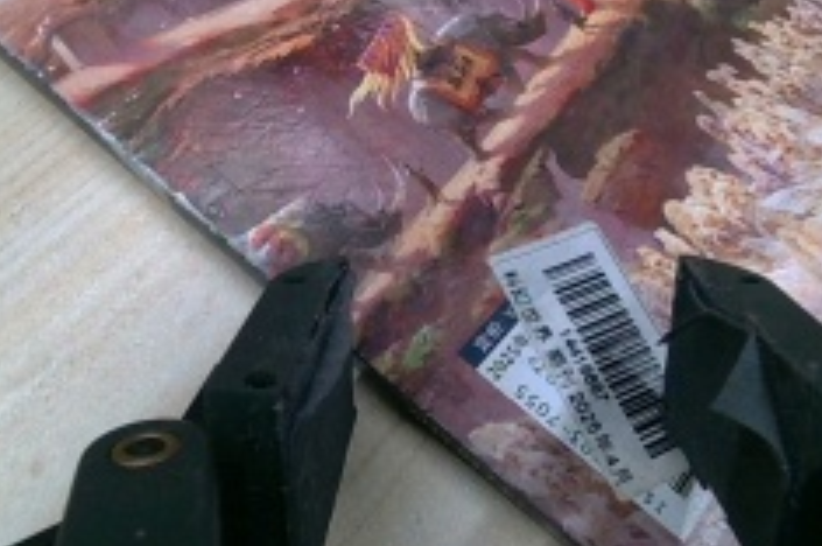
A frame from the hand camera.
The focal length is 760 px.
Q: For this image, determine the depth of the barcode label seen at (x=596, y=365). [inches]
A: about 4.5 inches
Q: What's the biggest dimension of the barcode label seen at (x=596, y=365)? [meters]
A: about 0.040 meters
